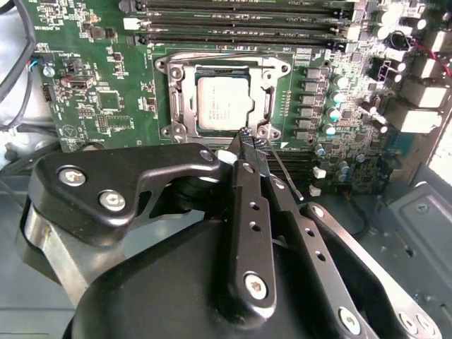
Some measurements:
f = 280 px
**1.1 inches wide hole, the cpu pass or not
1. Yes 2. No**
2. No

